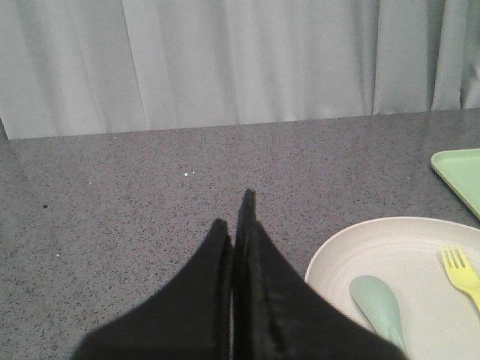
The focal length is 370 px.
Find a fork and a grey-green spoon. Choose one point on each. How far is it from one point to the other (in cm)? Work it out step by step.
Fork: pixel (460, 273), depth ≈ 35.4 cm
Grey-green spoon: pixel (373, 296), depth ≈ 33.3 cm
Gap across the image ≈ 9.2 cm
Depth gap = 35.4 - 33.3 = 2.1 cm
Distance = √(gap across the image² + depth gap²) = √(9.2² + 2.1²) = 9.4 cm
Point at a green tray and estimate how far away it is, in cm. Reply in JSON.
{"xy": [457, 166], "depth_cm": 52.1}
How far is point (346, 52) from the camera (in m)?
0.658
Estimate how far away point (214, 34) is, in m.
0.646
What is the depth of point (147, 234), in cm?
45.4
